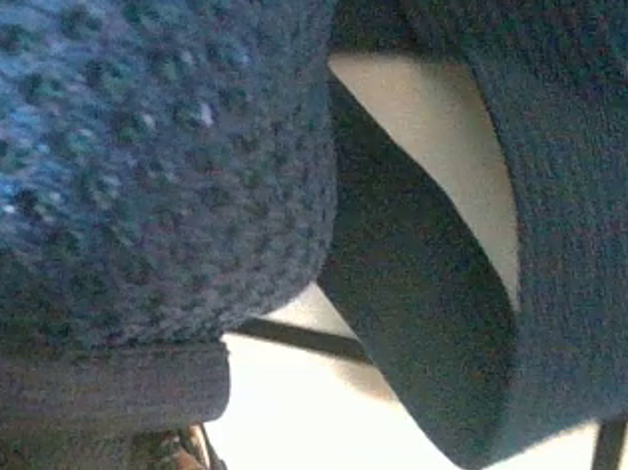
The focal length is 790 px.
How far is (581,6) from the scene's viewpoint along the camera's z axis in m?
0.118

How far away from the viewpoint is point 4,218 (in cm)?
5.9

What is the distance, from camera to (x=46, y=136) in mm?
61

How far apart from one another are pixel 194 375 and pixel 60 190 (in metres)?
0.026

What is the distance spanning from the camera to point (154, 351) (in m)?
0.074

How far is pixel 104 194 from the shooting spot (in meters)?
0.064

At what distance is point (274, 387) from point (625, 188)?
0.062 metres

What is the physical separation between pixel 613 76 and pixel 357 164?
0.038 m

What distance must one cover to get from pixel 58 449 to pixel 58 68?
0.114 feet

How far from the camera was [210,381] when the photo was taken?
81 mm

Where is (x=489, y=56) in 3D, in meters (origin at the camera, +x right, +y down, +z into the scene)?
(0.025, -0.026, 0.121)

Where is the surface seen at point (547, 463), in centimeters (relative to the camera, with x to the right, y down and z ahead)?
(3.4, 3.4, 12.2)

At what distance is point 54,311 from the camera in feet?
0.210

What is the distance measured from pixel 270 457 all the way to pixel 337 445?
1.2 cm

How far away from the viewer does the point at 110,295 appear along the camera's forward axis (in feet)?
0.220

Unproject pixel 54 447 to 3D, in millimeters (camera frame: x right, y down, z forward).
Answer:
(-24, 20, 70)

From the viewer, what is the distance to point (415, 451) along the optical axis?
12.8cm

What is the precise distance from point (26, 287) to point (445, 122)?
0.083 meters
